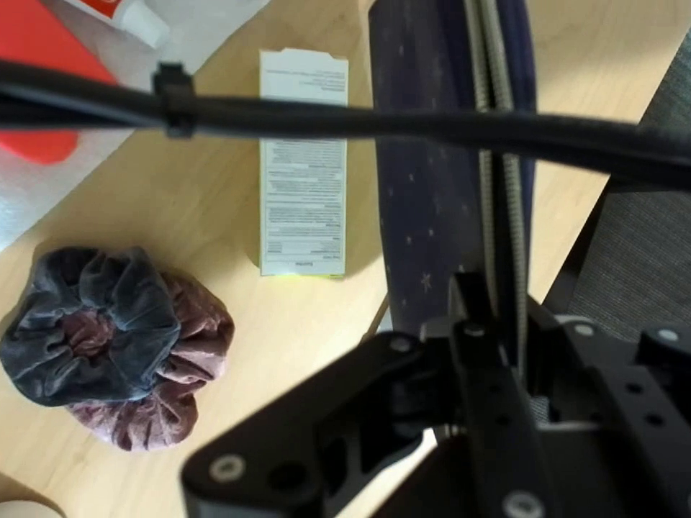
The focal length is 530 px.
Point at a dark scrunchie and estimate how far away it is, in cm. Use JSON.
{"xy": [140, 346], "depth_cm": 30.1}
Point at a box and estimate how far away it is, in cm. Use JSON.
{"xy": [304, 201], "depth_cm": 32.0}
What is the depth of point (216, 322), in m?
0.33
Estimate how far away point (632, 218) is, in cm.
139.1
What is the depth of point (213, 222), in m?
0.34
